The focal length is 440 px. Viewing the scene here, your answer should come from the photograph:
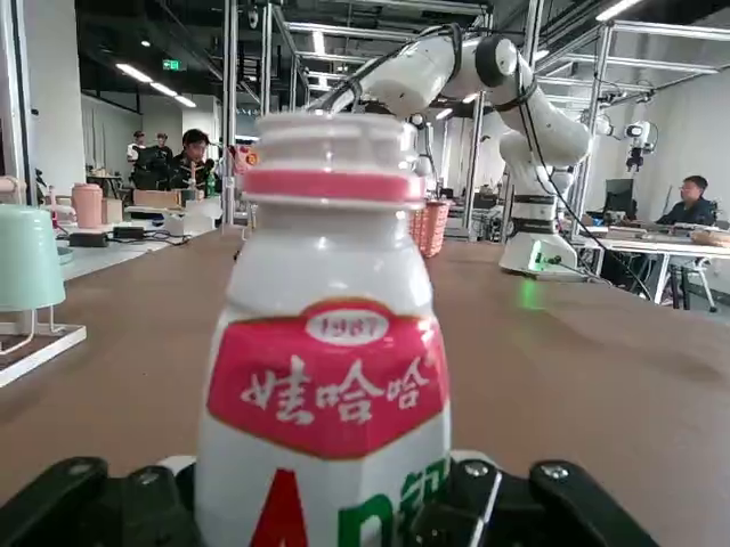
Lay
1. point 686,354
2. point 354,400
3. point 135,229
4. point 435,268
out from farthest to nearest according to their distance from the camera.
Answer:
point 135,229 > point 435,268 > point 686,354 > point 354,400

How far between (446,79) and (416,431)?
2.729ft

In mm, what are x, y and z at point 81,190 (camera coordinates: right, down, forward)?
(-988, -308, 1519)

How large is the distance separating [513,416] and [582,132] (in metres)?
0.875

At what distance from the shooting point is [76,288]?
28.84 inches

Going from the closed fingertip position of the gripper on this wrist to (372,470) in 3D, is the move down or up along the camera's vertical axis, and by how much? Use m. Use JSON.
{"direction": "up", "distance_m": 0.017}

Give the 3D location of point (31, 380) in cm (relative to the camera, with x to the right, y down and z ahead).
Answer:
(-31.4, 9.4, 41.0)

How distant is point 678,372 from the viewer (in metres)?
0.552

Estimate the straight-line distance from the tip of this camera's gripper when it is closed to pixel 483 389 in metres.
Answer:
0.339

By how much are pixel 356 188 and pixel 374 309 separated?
0.023 meters

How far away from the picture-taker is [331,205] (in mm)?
82

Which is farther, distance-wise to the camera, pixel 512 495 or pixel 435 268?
pixel 435 268

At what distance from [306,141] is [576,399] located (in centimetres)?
45.9

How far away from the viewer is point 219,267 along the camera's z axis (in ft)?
3.229

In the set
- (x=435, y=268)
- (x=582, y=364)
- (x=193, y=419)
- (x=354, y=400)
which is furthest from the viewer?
(x=435, y=268)

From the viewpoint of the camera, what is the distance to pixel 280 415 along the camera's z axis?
77mm

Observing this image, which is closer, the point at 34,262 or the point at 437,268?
the point at 34,262

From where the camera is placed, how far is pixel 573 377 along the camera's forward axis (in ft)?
1.678

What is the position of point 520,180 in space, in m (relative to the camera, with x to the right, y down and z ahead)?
(0.404, -0.262, 1.163)

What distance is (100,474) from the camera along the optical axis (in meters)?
0.097

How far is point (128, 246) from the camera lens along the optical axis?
48.34 inches

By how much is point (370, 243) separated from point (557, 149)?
1.104 meters

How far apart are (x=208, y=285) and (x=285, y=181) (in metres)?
0.780

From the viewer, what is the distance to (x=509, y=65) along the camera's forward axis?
2.777 ft

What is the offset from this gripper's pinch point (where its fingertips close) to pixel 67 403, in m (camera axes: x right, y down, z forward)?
(-0.246, 0.055, 0.216)

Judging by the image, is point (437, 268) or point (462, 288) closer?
point (462, 288)

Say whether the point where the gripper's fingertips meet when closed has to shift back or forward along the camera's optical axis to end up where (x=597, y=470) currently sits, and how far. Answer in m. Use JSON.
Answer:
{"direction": "forward", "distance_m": 0.180}
